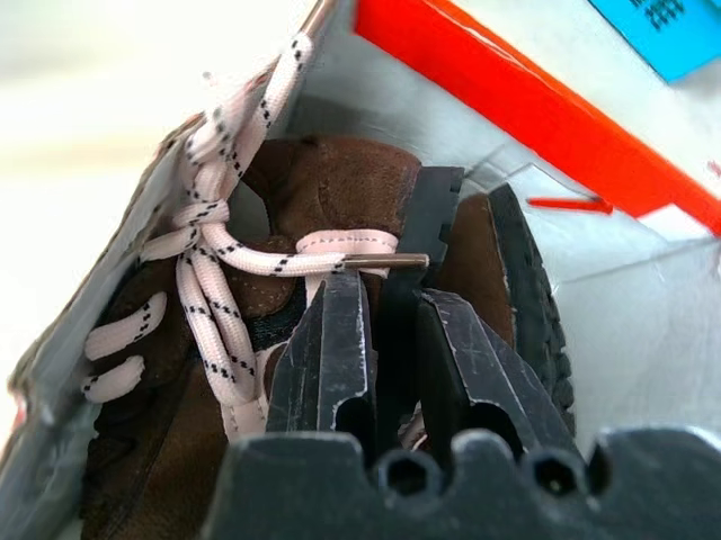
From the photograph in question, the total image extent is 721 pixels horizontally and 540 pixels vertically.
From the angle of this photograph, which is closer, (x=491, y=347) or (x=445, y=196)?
(x=491, y=347)

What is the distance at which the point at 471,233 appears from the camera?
0.413 ft

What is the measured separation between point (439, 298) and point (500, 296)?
0.04 m

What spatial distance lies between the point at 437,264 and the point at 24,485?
86 millimetres

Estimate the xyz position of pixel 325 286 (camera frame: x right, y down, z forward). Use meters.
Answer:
(-0.006, 0.003, 0.087)

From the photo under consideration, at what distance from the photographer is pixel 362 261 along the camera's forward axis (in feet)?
0.32

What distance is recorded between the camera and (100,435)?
93mm

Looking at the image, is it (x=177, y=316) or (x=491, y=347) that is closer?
(x=491, y=347)

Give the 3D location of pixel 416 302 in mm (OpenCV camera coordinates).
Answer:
(12, 7, 93)

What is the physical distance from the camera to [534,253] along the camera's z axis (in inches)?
4.87

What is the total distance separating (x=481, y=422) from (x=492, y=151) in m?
0.11

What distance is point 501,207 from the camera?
129mm

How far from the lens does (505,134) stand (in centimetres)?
14.3

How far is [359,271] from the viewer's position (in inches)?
3.78

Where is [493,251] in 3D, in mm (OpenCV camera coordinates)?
(38, -5, 123)

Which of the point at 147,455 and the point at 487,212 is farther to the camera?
the point at 487,212

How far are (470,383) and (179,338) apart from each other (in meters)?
0.07

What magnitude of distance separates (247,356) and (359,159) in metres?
0.06

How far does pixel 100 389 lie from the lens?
8.8cm

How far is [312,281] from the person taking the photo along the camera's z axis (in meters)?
0.10

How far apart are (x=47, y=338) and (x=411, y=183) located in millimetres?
83
